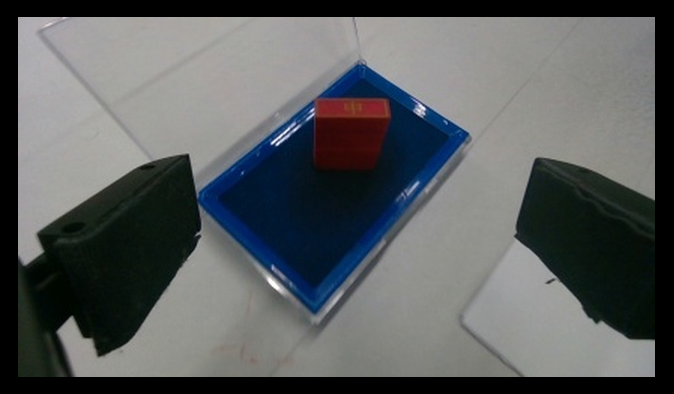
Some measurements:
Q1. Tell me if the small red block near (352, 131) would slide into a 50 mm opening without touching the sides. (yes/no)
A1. Yes.

